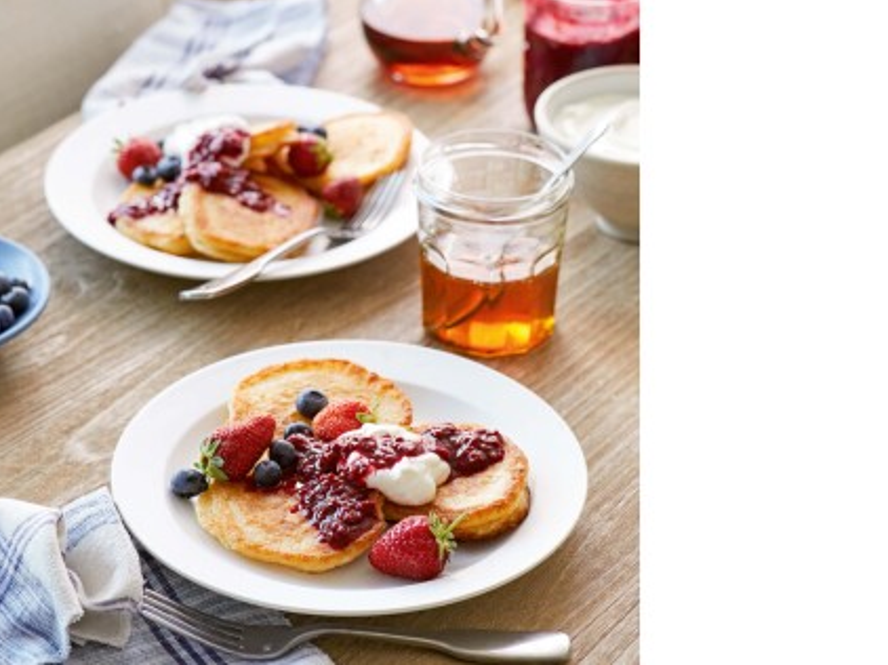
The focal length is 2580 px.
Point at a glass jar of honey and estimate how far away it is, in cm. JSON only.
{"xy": [491, 238], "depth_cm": 122.4}
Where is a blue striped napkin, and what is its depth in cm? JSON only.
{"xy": [219, 47], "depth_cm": 153.7}
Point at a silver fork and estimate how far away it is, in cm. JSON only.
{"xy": [333, 232], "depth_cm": 131.2}
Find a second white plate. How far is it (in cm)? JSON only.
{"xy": [352, 581], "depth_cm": 107.6}
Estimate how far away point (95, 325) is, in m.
1.258
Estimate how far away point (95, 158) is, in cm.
138.2
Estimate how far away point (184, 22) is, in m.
1.571
